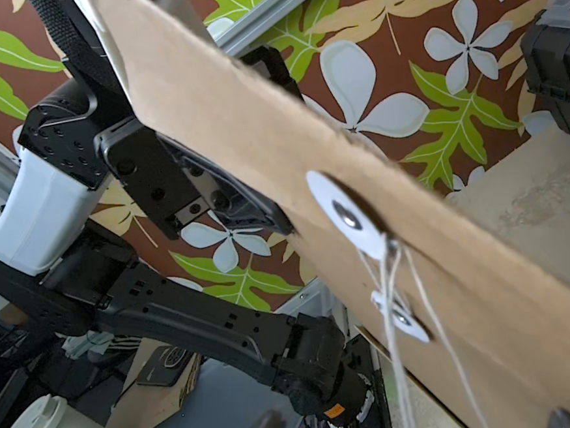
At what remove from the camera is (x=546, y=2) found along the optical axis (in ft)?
2.026

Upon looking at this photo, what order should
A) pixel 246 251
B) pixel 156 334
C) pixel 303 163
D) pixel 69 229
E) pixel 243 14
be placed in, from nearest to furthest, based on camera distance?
pixel 303 163 → pixel 69 229 → pixel 156 334 → pixel 243 14 → pixel 246 251

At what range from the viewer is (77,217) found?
43.0cm

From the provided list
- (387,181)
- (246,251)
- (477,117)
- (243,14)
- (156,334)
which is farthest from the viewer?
(246,251)

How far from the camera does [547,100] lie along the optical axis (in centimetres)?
58.8

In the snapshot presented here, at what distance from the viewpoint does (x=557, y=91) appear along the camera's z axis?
527mm

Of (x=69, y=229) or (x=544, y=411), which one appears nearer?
(x=544, y=411)

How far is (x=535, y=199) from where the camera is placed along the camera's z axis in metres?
0.582

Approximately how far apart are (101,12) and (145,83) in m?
0.024

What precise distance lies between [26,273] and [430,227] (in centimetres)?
49.0

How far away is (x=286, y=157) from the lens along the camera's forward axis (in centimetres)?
11.6

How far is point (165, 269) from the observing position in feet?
2.814

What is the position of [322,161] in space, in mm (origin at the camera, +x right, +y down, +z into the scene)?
(9, -11, 99)

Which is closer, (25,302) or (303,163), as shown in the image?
(303,163)

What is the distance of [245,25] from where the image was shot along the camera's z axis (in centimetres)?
63.0

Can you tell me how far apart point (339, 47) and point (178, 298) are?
1.293 feet

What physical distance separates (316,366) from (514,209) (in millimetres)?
357

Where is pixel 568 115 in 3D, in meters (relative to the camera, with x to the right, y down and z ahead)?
(0.416, -0.136, 0.560)

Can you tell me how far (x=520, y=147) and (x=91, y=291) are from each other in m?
0.628

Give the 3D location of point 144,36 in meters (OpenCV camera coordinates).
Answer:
(-0.040, -0.050, 0.147)

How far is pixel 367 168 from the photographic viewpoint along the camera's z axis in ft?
0.275

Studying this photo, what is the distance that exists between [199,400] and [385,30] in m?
0.684

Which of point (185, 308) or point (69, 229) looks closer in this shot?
point (69, 229)
